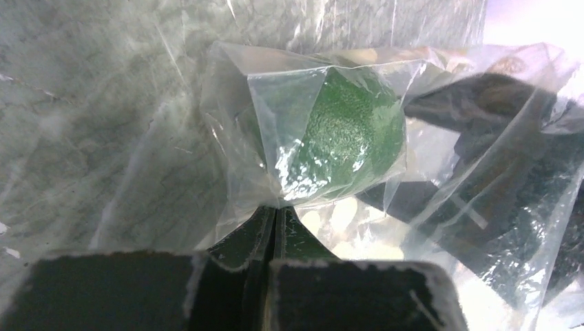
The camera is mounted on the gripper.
Operator: Guess how far pixel (x=155, y=47) is from the lens. [meters]
Robot: 0.107 meters
Operator: the depth at pixel (x=424, y=36) in meters?
Robot: 0.321 meters
Operator: Can you tell how far the green ball at (x=343, y=130) is from the camera in meters?
Robot: 0.126 meters
Operator: Has pixel (x=521, y=19) got more than 0.4 meters of space between it and the camera? (Y/N)
Robot: Y
Operator: What depth does the camera see pixel (x=361, y=102) at in meters?
Robot: 0.129 meters
Operator: Please determine whether pixel (x=371, y=87) is closer to the camera than pixel (x=222, y=259). (Y/N)
Robot: N
